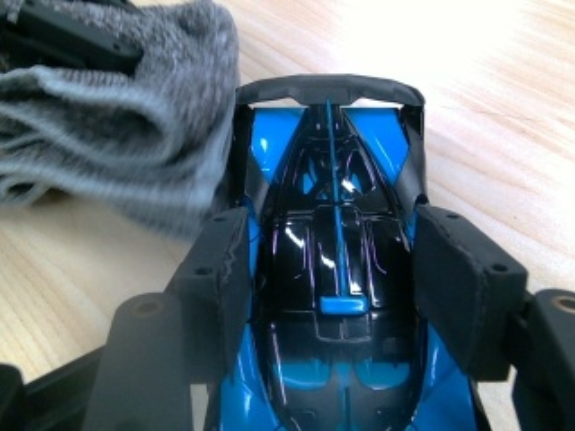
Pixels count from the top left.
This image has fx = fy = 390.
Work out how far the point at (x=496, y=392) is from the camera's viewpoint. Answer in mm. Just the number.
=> 110
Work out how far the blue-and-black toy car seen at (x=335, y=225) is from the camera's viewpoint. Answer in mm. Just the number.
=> 94
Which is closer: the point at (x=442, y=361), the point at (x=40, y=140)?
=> point at (x=442, y=361)
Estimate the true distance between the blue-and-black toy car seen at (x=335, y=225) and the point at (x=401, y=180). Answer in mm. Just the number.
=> 26
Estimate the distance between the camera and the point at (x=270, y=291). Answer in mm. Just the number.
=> 90
